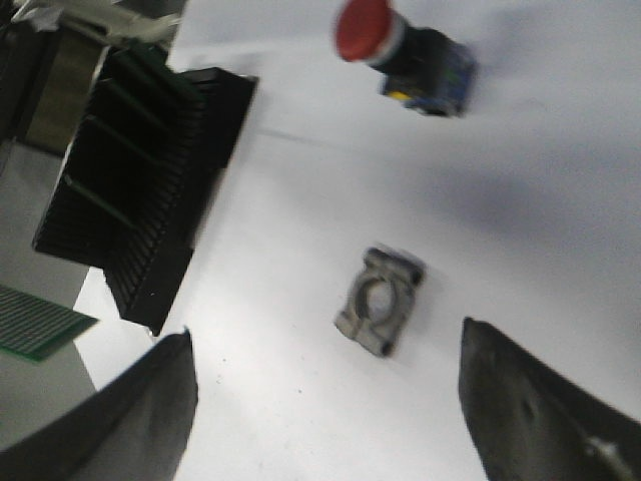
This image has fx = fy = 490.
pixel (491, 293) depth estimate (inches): 9.3
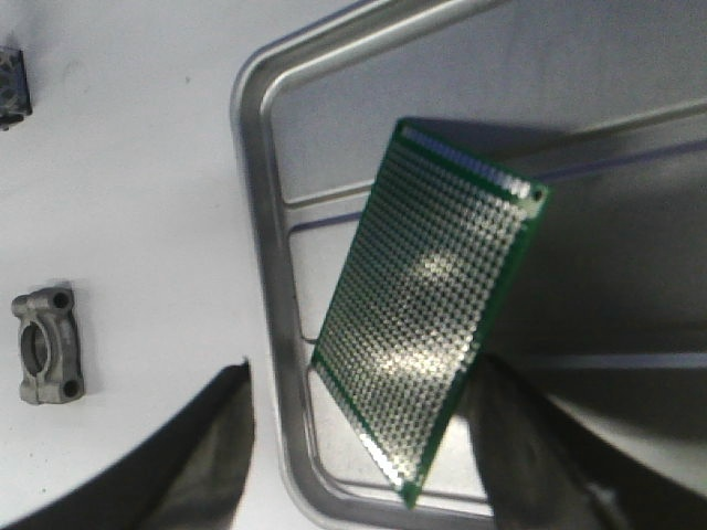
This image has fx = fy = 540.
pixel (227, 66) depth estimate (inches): 7.4
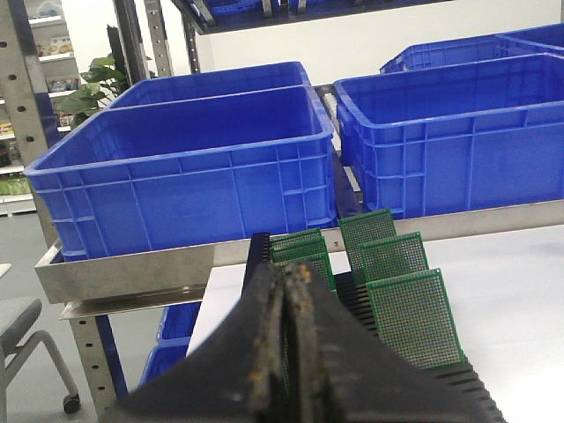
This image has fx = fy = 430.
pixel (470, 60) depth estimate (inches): 70.2
